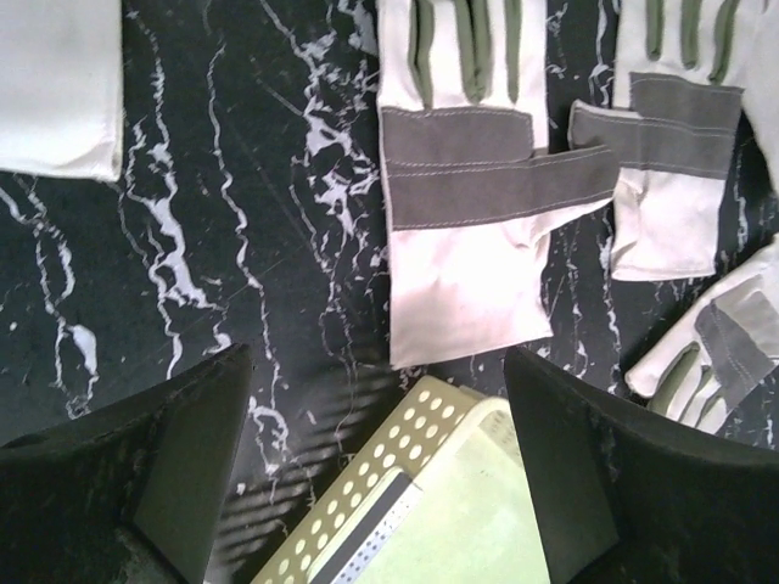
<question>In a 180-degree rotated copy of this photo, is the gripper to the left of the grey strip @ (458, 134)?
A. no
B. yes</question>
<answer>A.</answer>
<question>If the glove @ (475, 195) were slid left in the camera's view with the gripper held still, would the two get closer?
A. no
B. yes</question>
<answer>B.</answer>
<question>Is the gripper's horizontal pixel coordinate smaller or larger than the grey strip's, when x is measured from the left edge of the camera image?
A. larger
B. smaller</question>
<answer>B.</answer>
